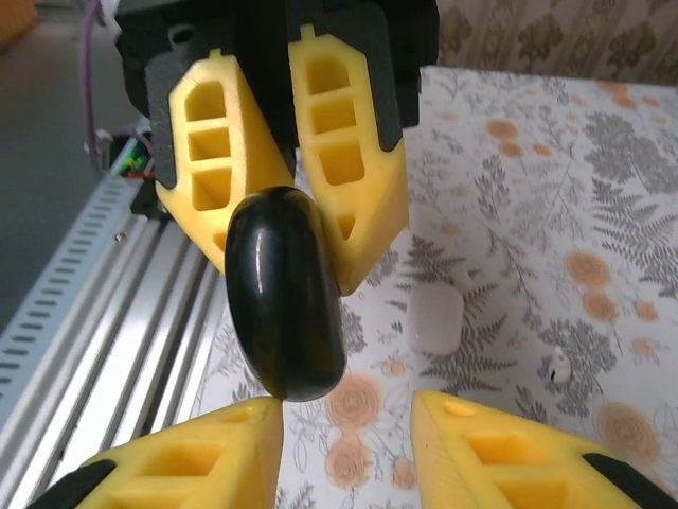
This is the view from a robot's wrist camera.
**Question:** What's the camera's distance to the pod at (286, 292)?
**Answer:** ~0.080 m

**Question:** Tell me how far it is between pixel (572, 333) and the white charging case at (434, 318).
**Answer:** ~0.118 m

